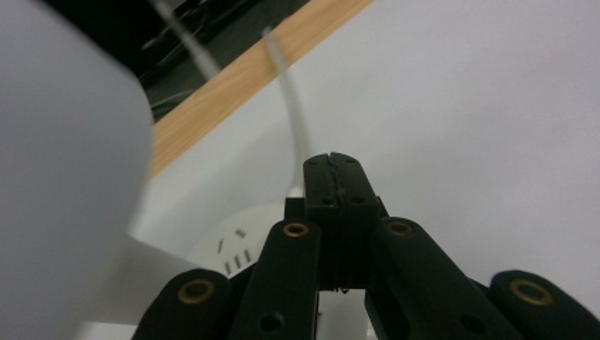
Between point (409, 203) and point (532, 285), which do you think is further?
point (409, 203)

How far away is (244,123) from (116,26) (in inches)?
64.34

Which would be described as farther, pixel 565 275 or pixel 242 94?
pixel 242 94

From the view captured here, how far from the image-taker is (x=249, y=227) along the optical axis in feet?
0.570

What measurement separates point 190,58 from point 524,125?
6.103ft

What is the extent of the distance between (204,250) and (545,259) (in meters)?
0.173

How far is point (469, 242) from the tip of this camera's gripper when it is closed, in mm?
93

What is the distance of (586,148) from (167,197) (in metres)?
0.278

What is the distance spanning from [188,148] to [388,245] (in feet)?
0.815

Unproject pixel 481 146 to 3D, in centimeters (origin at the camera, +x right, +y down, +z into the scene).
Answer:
(10.6, -1.4, 17.8)

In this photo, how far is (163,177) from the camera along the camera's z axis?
0.270 metres

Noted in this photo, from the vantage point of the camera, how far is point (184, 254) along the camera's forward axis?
220mm

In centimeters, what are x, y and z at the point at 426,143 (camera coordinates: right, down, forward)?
(7.9, -1.7, 19.1)

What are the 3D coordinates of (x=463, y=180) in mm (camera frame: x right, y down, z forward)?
(92, 6, 172)

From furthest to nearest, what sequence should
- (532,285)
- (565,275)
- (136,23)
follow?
(136,23) > (565,275) > (532,285)

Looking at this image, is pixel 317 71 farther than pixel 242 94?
No

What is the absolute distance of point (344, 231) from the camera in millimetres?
74

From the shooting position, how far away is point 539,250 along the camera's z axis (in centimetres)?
14.4

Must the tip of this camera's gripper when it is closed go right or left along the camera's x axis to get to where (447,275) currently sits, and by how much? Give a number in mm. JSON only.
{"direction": "right", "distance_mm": 16}

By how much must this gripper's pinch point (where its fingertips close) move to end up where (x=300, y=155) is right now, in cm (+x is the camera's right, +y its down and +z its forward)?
(-0.9, -1.8, 11.0)

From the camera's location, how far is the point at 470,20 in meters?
0.225

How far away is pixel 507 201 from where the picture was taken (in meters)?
0.159

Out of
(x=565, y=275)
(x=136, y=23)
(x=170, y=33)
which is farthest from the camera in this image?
(x=170, y=33)

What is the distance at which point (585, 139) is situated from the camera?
0.522 feet

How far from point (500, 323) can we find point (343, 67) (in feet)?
0.763

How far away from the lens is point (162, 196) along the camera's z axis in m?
0.258

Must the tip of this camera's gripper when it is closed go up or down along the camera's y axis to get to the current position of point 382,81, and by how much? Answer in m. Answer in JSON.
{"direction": "up", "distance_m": 0.074}
